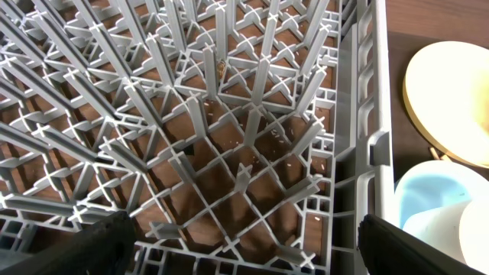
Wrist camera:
[request] Along the approach direction, how far is the yellow plate seen at (445, 90) past the fingertips?
(A) 5in
(B) 10in
[reply] (B)
[request] In this picture, the yellow plate seen at (445, 90) is left of the gripper or right?
(A) right
(B) left
[reply] (A)
